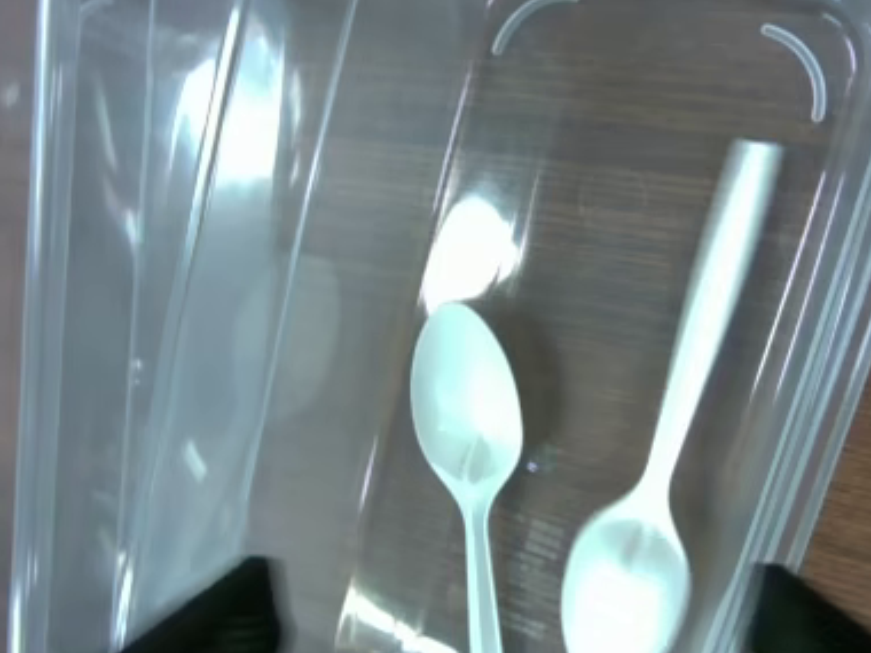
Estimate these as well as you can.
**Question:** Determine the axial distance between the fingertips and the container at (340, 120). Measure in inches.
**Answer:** Around 7.4 inches to go.

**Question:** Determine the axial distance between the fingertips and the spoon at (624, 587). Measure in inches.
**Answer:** Around 4.1 inches to go.

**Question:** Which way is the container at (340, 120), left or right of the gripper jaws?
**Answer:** The answer is left.

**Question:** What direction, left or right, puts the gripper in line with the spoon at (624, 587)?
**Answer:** My answer: right.

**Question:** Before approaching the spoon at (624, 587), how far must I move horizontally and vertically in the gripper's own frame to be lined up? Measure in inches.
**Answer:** Go 1.3 inches right and 3.9 inches down.

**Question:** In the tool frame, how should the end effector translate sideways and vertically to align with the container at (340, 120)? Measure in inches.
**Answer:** Go 2.4 inches left and 1.1 inches up.

